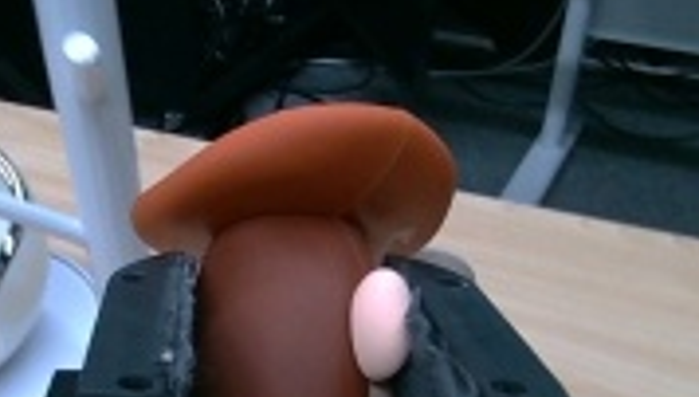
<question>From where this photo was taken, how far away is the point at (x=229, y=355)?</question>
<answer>Roughly 9.3 centimetres.</answer>
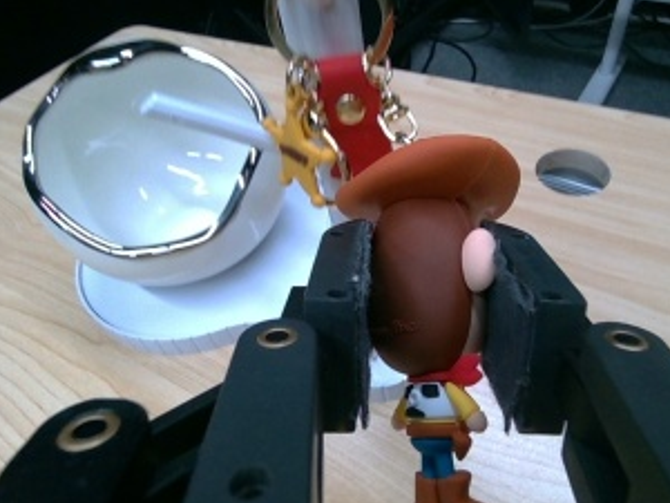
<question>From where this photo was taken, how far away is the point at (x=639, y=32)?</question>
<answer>Roughly 161.6 centimetres.</answer>
